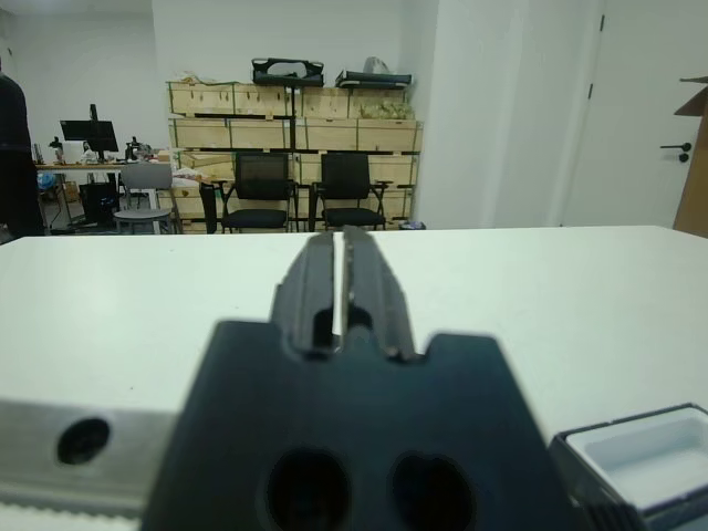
<question>How far back from the lens is the surface at (562, 186) (feet)?</question>
<answer>9.0 feet.</answer>
<question>How far away does the surface at (215, 249) sit from the point where this was shot (feet)?</question>
<answer>1.8 feet.</answer>
<question>Tell me the distance from the viewpoint to the surface at (517, 72). I need it in feet.</question>
<answer>8.0 feet.</answer>
